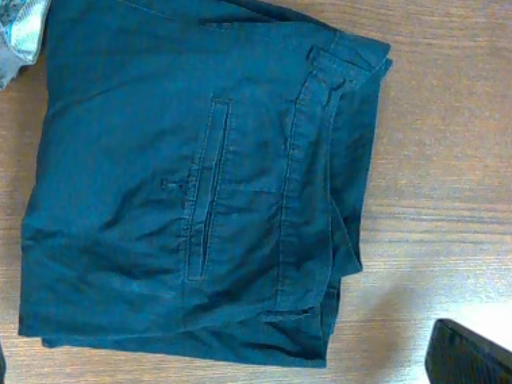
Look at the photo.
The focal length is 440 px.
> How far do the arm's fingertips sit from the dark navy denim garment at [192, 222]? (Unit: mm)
232 millimetres
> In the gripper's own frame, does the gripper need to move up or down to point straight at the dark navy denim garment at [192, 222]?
down
